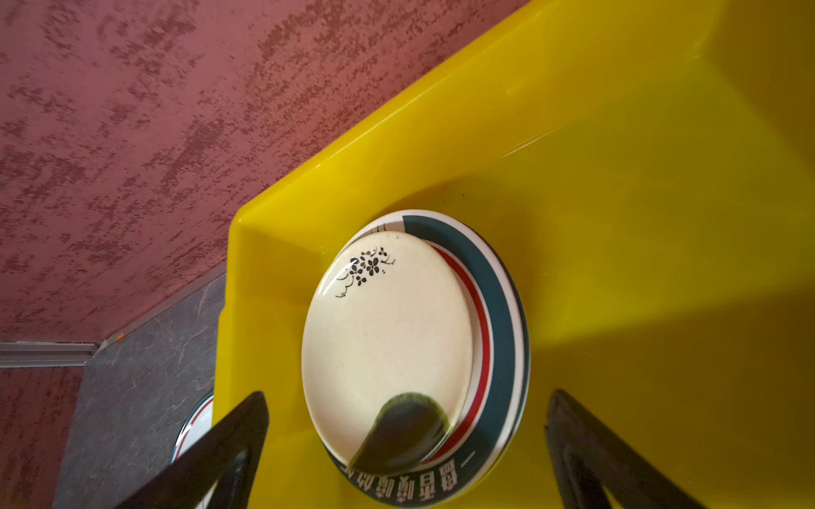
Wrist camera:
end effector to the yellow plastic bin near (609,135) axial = 0.146 meters
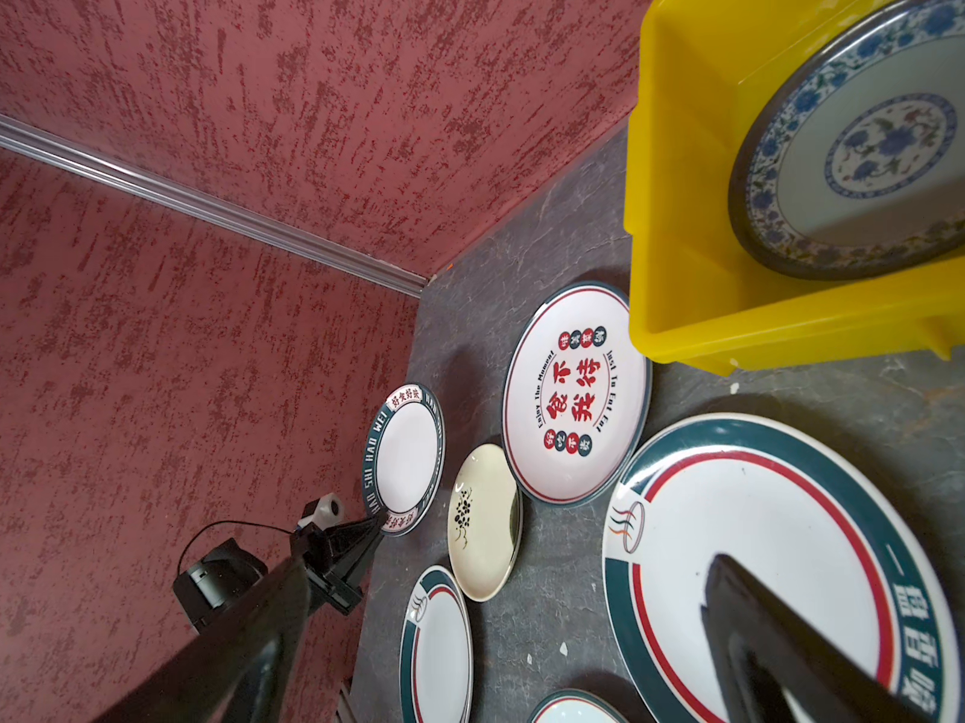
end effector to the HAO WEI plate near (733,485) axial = 0.125 meters
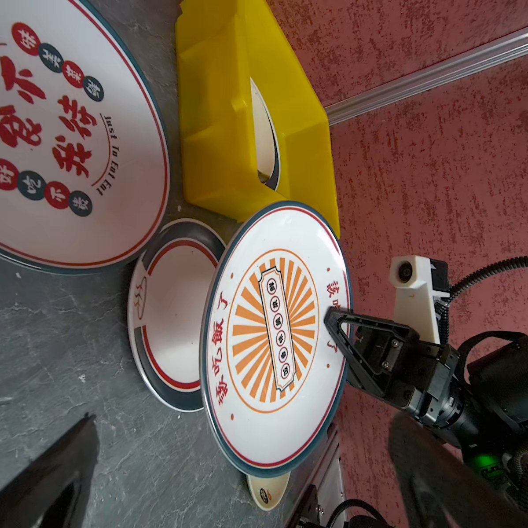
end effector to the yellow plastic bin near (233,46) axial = 0.288 meters
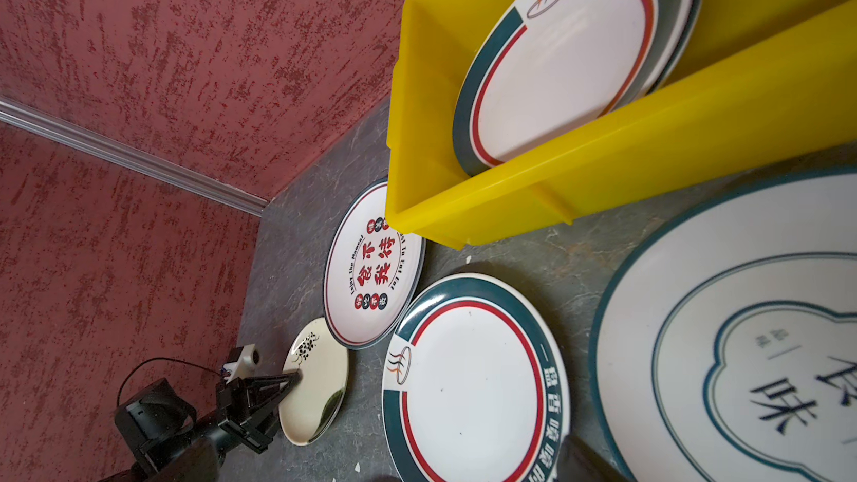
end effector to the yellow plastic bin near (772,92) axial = 0.079 meters
